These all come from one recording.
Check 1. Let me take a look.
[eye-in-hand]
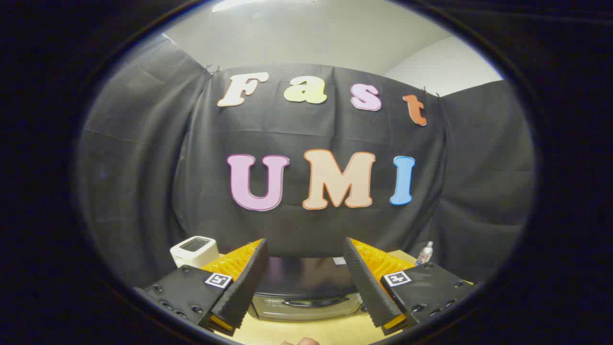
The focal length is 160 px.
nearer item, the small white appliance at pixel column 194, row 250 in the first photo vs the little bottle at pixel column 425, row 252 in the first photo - The small white appliance.
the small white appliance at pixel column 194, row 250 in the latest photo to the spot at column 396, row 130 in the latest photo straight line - 118.9 cm.
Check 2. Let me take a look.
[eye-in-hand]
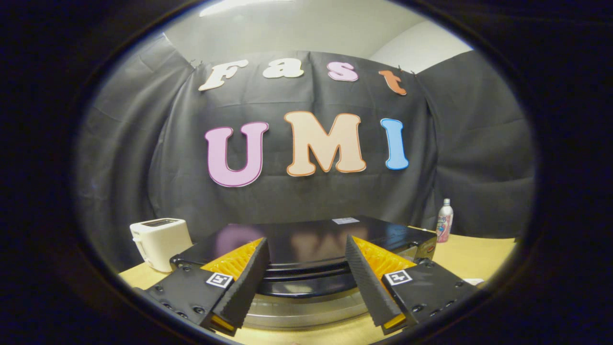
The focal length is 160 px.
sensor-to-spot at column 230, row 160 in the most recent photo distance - 59.7 cm.
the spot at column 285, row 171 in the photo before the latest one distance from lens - 71.6 cm.
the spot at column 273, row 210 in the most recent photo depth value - 60.4 cm.
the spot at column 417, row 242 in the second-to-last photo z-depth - 81.4 cm.
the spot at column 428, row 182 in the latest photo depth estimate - 76.1 cm.
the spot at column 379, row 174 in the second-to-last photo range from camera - 75.1 cm.
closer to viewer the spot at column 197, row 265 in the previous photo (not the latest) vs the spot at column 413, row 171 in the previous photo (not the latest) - The spot at column 197, row 265 in the previous photo (not the latest).
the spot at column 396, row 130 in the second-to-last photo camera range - 76.6 cm.
